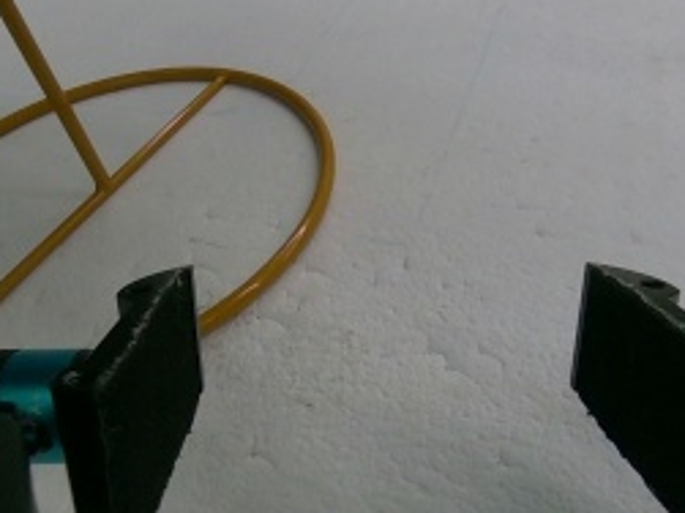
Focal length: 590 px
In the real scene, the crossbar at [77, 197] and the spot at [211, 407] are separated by 10.8 centimeters, point to point.
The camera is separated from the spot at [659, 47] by 23.7 centimeters.
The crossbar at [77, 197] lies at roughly 20.9 centimeters from the camera.
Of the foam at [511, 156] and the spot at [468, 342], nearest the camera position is the spot at [468, 342].
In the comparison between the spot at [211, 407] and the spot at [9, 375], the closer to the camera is the spot at [9, 375].
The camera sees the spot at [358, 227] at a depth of 18.3 centimeters.
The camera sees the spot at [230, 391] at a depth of 14.6 centimeters.
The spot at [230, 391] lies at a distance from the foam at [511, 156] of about 12.0 centimeters.
